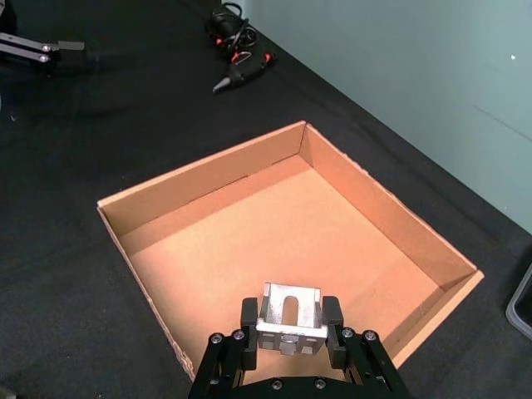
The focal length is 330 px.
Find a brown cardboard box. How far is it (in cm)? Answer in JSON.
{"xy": [278, 208], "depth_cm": 29.8}
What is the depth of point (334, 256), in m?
0.27
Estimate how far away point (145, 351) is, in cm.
21.0
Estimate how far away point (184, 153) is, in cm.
33.1
